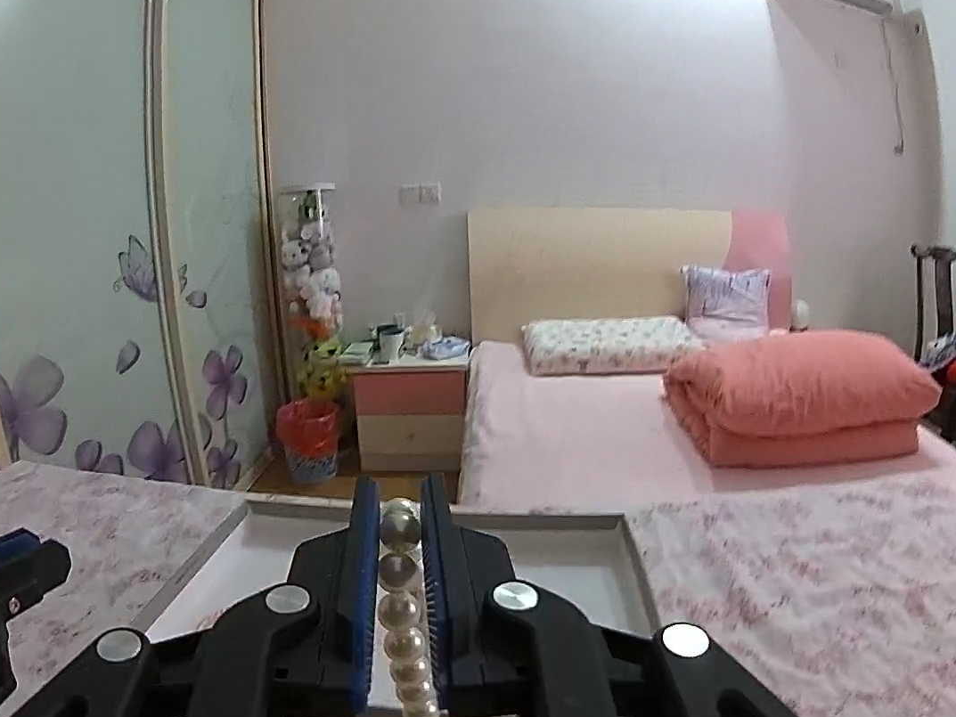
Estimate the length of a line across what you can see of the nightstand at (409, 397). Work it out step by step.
Actual span ~ 47.2 cm
Endpoints: (409, 354), (410, 470)
Apparent span = sqrt((410 - 409)**2 + (470 - 354)**2) = 116 px
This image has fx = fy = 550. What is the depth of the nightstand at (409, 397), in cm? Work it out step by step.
Distance from the camera = focal length * actual span / apparent span = 550 * 47.2 / 116 = 223.8 cm
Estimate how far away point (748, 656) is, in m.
0.260
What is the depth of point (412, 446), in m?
2.167
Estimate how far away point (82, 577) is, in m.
0.387
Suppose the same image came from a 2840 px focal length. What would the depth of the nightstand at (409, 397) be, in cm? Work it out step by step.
Distance from the camera = focal length * actual span / apparent span = 2840 * 47.2 / 116 = 1155.6 cm
